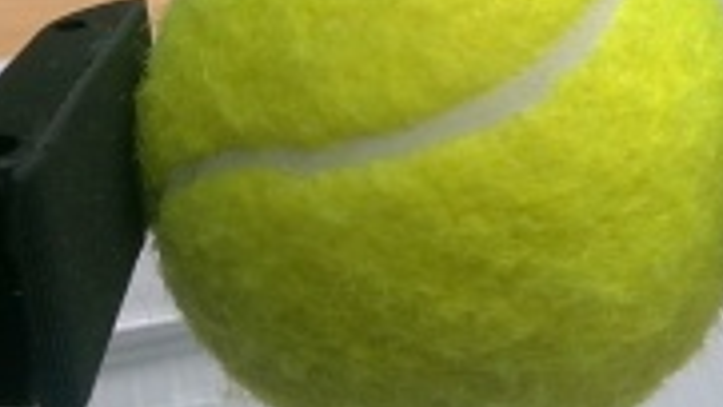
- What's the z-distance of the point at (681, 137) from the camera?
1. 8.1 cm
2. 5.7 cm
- 1
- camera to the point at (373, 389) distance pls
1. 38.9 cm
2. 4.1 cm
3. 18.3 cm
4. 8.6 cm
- 4
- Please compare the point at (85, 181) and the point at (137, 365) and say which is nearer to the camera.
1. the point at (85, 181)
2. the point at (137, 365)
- 1
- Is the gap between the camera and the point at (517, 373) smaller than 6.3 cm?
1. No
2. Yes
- 1
